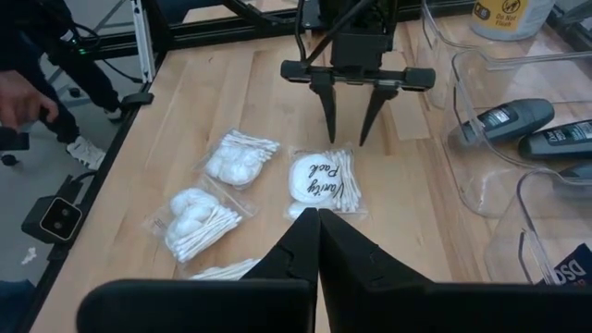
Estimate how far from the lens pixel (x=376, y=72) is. 13.8 in
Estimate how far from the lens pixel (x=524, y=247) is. 9.1 in
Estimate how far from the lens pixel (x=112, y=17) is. 111.8 in
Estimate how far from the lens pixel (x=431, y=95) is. 17.4 in
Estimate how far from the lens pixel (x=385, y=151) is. 15.7 in
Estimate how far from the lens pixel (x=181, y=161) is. 17.2 in
